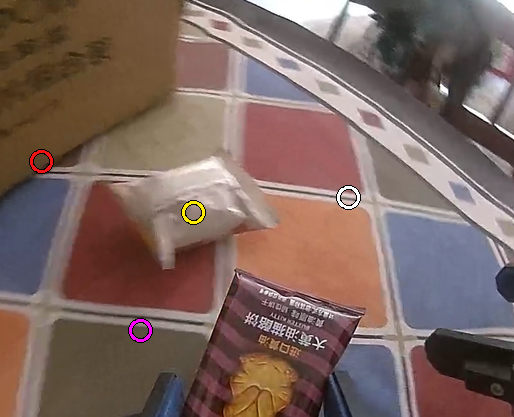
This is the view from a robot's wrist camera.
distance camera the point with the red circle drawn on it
18.1 cm
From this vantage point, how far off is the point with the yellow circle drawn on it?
15.5 cm
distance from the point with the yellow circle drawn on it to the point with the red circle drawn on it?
9.3 cm
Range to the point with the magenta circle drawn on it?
14.6 cm
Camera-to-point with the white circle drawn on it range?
20.6 cm
